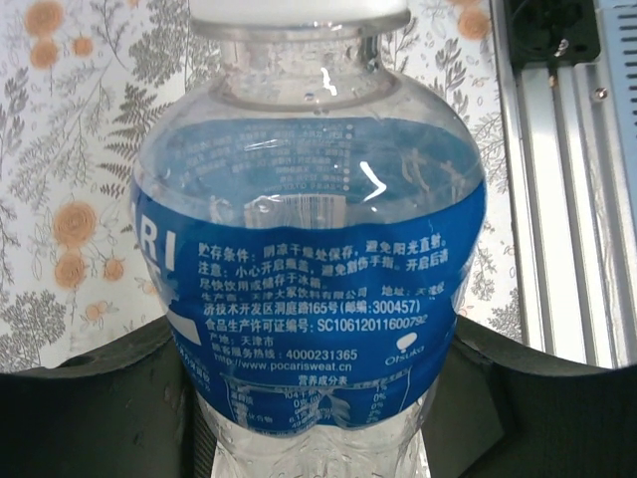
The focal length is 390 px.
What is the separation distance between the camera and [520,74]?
0.334 m

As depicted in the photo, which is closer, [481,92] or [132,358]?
[132,358]

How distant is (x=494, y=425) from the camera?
0.065 metres

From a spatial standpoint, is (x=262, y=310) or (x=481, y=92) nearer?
(x=262, y=310)

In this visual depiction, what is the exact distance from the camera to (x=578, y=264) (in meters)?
0.302

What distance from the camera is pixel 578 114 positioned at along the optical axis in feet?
1.061

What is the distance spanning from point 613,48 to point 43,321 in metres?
0.538

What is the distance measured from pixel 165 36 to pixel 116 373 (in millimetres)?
386

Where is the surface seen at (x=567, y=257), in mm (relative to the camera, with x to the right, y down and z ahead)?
(199, 14, 304)

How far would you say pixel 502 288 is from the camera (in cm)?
30.3

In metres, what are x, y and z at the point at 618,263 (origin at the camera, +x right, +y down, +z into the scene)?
(0.236, 0.018, 0.300)

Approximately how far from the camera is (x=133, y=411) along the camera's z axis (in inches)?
2.77

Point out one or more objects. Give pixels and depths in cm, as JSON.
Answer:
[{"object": "blue-labelled bottle", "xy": [310, 260], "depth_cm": 5.4}]

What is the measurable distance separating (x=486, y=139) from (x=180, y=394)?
31.5 cm

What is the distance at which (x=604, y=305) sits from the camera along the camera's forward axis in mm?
296

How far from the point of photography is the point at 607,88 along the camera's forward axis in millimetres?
325

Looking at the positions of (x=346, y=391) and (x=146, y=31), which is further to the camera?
(x=146, y=31)

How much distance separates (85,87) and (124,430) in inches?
15.39
